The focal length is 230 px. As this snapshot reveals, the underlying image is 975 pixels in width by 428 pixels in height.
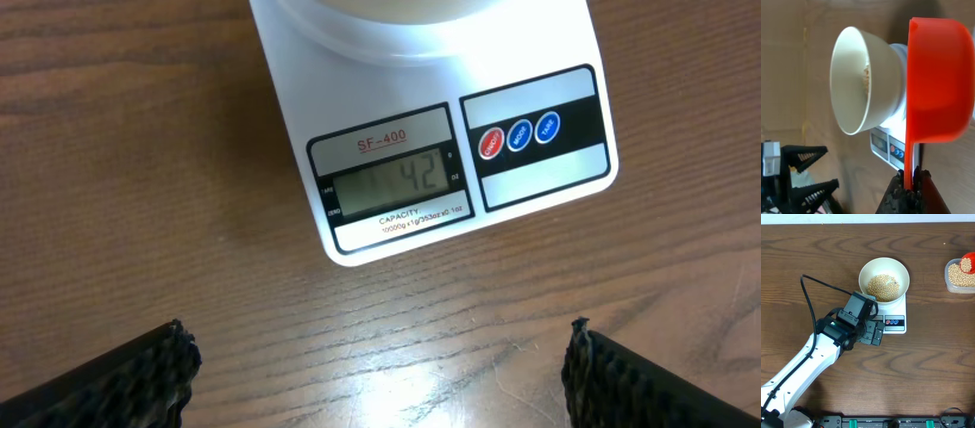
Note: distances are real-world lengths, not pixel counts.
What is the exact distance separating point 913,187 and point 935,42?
0.055m

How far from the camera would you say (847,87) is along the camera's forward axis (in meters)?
0.452

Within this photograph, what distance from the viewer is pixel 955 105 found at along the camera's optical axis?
0.086 meters

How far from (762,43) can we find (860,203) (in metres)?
0.780

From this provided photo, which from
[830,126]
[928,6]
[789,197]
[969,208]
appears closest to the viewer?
[969,208]

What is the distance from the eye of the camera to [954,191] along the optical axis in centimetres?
30.9

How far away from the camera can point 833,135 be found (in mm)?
779

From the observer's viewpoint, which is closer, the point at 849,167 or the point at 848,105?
the point at 848,105

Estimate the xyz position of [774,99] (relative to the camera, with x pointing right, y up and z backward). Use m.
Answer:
(-0.401, 0.032, -1.090)

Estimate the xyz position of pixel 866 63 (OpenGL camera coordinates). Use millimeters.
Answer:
(0, 81, -440)

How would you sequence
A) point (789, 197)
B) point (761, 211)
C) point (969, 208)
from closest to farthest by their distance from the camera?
point (969, 208)
point (789, 197)
point (761, 211)

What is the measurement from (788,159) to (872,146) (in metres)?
0.163

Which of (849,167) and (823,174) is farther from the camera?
(823,174)

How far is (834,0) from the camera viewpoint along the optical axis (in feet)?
2.399

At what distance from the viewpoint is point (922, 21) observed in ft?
0.310

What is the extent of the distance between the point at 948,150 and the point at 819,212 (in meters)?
0.594

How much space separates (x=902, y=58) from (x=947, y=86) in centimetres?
27.8

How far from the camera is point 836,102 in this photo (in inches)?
17.48

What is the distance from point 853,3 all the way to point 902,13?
0.774 ft

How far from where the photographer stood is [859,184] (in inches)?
24.10

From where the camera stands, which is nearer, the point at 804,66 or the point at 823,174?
the point at 823,174

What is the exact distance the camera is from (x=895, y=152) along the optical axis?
0.412 metres

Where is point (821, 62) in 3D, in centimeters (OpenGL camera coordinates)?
(-16.1, 15.8, -87.2)
